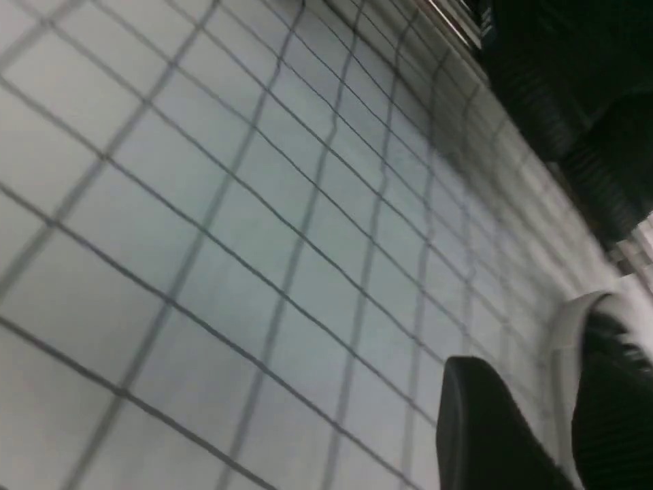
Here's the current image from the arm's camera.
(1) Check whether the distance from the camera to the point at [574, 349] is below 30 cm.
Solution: No.
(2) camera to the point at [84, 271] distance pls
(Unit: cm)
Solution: Around 19.3 cm.
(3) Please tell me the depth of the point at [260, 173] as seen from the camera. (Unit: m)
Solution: Around 0.292 m.
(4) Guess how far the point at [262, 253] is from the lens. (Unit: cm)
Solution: Around 26.6 cm.
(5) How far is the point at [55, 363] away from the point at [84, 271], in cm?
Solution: Around 3.3 cm.
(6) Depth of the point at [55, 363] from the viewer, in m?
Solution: Around 0.172 m.
